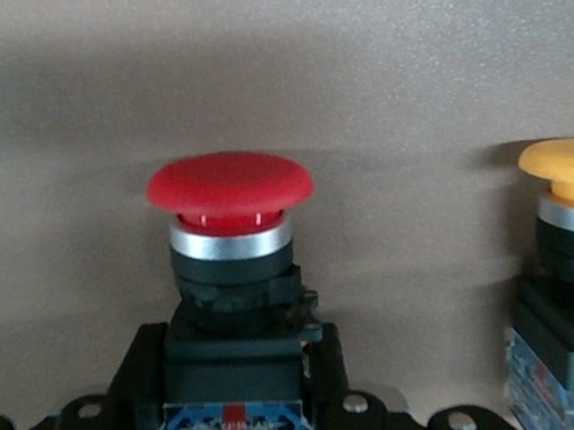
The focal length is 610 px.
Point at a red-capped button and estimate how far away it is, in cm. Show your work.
Pixel: (222, 192)
Edge pixels: (149, 199), (312, 188)
Span in the image = √((312 - 149)² + (199 - 188)²) = 163 px
Actual span ≈ 3.6 cm
Distance from the camera = focal length × actual span / span in the image = 610 × 3.6 / 163 = 13.5 cm
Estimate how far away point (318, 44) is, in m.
0.15
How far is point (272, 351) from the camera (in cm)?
13.5
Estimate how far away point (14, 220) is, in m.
0.16
